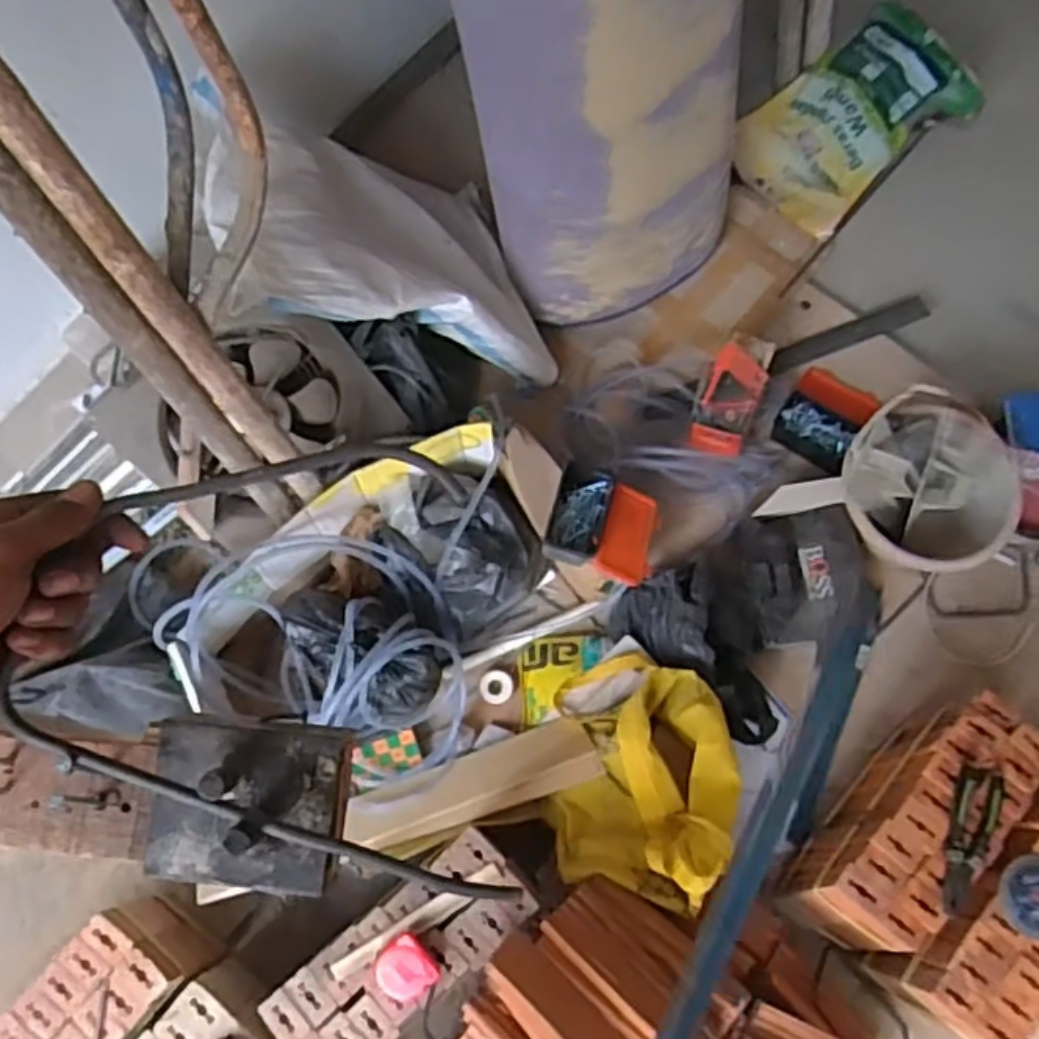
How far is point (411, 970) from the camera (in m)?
1.055
